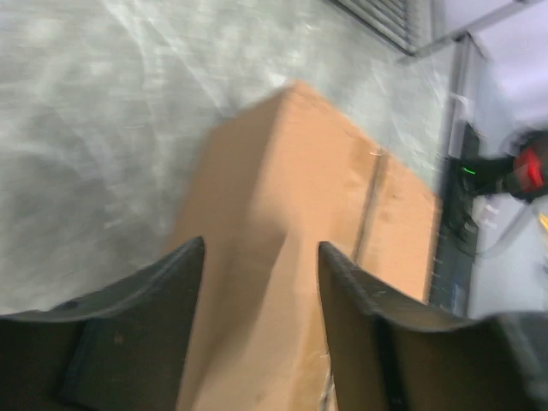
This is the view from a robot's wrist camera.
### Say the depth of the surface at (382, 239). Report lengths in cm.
Roughly 21.4 cm.

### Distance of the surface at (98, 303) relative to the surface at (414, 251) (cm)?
Looks like 21.2 cm.

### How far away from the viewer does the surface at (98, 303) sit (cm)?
7.7 cm from the camera.

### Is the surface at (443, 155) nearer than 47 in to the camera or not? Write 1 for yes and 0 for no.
1

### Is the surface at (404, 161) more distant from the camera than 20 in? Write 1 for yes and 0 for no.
0

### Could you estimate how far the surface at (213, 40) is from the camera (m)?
Approximately 0.273 m.

